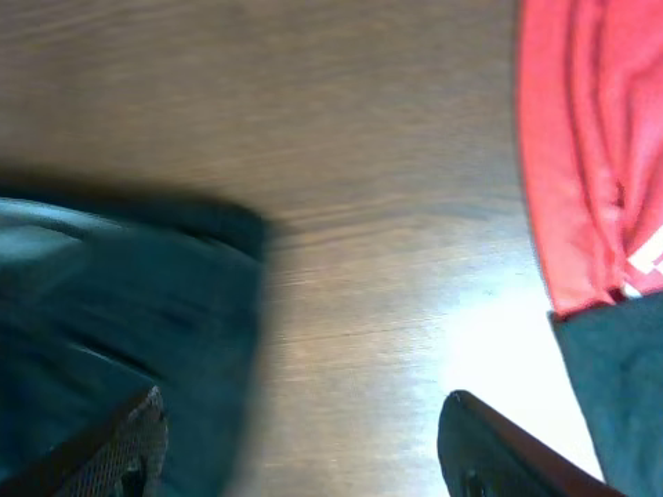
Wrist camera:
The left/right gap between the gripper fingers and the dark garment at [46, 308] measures 19 cm left.
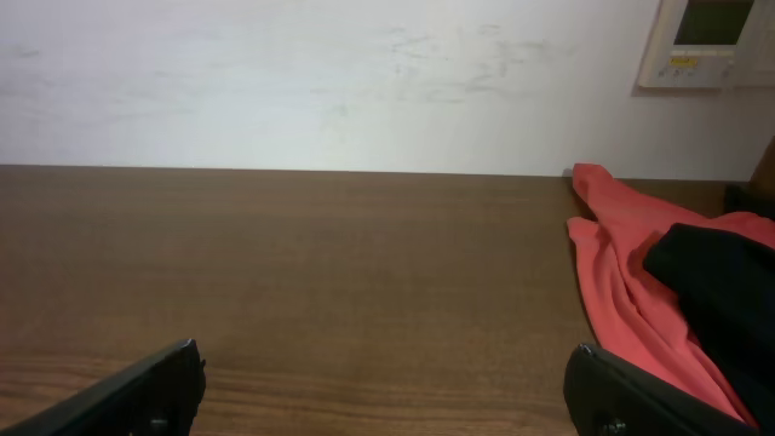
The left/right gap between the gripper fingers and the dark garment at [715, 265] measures 28 cm right.
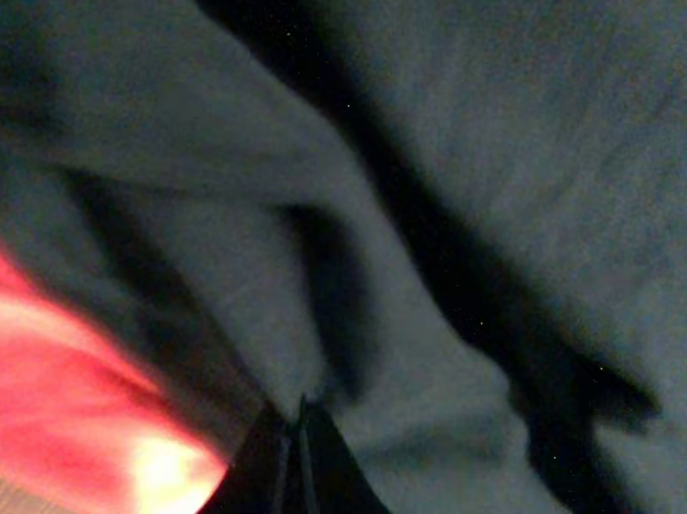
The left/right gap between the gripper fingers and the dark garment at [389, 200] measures 2 cm right.
